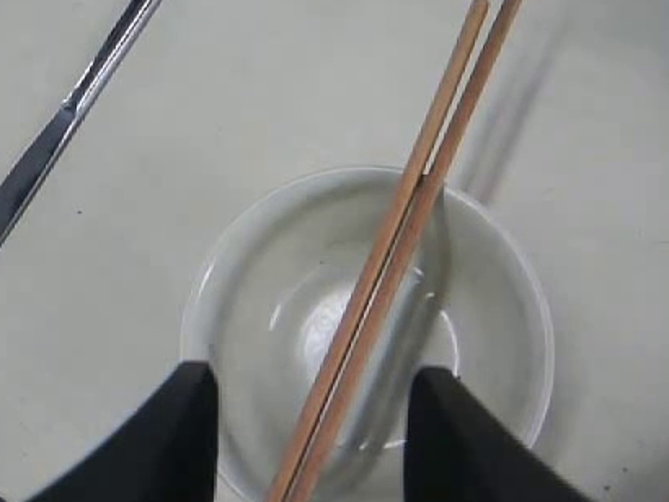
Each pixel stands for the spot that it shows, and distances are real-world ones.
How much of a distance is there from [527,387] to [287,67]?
18.2cm

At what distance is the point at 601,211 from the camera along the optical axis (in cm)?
33.0

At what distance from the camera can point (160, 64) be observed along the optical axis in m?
0.379

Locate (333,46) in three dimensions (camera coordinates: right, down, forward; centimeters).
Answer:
(0.0, -9.4, 36.8)

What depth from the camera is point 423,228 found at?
285mm

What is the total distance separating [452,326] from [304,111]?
11.7cm

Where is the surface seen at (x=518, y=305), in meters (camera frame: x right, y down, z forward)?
(0.063, 0.019, 0.283)

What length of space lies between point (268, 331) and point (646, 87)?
0.186m

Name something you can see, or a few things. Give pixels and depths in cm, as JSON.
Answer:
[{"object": "bowl", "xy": [490, 286], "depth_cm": 29.8}]

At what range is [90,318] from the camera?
351 millimetres

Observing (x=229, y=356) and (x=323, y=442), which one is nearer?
(x=323, y=442)

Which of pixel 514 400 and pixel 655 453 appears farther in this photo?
pixel 655 453

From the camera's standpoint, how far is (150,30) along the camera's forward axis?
385mm

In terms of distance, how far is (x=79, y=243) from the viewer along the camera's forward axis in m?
0.362

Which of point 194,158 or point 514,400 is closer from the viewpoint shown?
point 514,400

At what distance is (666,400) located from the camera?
12.15 inches

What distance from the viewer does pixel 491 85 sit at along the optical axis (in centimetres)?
35.1

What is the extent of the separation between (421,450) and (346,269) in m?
0.226
